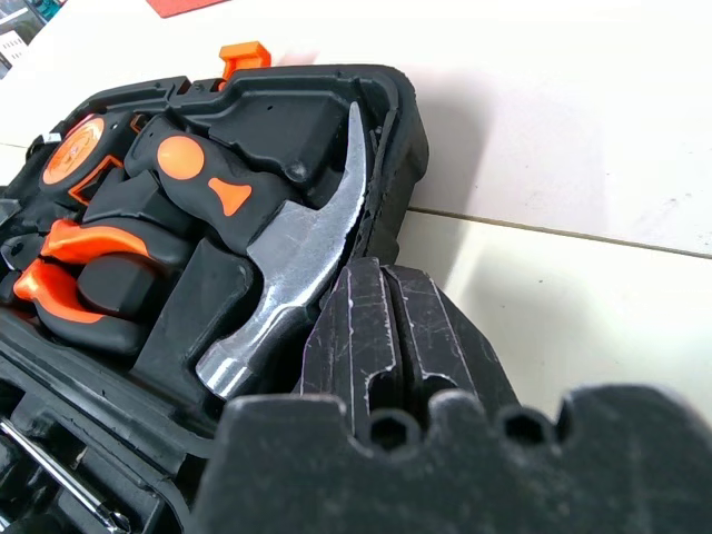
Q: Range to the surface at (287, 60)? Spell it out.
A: twenty-six centimetres
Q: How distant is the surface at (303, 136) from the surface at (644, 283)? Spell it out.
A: twelve centimetres
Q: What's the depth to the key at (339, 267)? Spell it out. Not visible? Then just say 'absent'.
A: absent
